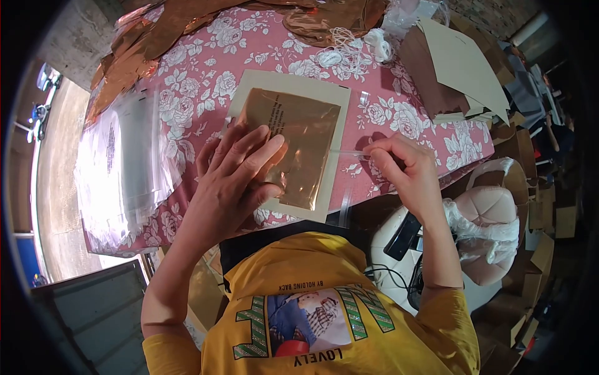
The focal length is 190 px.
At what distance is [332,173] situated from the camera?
0.241m

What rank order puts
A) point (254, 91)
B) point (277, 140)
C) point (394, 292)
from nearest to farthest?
point (277, 140)
point (254, 91)
point (394, 292)

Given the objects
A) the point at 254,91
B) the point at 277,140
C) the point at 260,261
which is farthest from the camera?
the point at 260,261

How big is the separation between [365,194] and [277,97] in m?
0.177

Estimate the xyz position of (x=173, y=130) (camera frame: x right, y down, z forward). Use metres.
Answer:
(-0.197, -0.077, 0.236)

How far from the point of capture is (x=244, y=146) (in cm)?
21.1

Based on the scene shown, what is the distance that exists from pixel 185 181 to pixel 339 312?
256 millimetres

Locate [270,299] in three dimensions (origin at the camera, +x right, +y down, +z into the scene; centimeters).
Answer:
(-4.0, 14.7, 20.3)

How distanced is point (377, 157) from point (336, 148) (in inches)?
2.21

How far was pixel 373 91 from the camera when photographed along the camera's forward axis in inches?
10.28

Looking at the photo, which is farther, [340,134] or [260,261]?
[260,261]

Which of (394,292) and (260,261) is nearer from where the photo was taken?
(260,261)

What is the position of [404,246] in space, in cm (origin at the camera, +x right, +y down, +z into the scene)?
(34.8, 22.4, 56.0)

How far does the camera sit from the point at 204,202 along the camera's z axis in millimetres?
189

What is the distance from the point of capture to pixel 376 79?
26.4 centimetres

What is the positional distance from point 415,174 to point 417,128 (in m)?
0.120

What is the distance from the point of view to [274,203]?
9.36 inches

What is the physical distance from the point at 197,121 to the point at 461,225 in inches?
32.58

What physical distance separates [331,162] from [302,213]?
0.244 ft

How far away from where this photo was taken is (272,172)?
24.1 centimetres

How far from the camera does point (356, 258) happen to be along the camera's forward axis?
43.1 centimetres

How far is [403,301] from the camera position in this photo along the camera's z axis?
1.794ft
